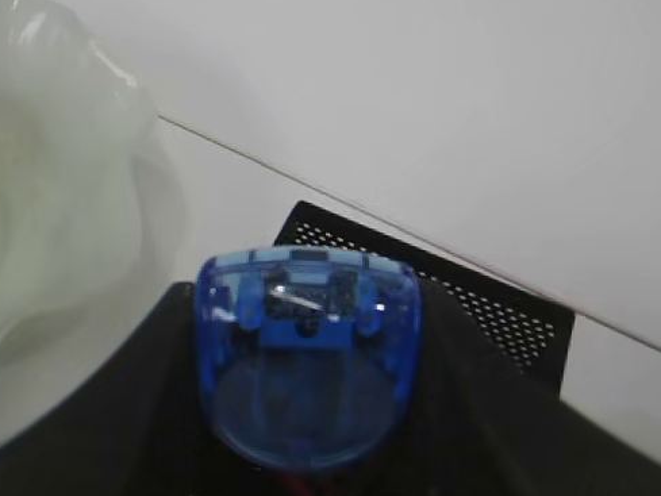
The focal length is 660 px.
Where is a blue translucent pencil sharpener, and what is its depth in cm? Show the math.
Pixel: (308, 331)
Endpoints: (308, 248), (308, 470)
Size in the image = 470 - 248 = 222 px
Physical size ≈ 3.8 cm
Distance = focal length × physical size / size in the image = 660 × 3.8 / 222 = 11.3 cm
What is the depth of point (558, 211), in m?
0.313
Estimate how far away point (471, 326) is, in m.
0.099
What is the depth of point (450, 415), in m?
0.086
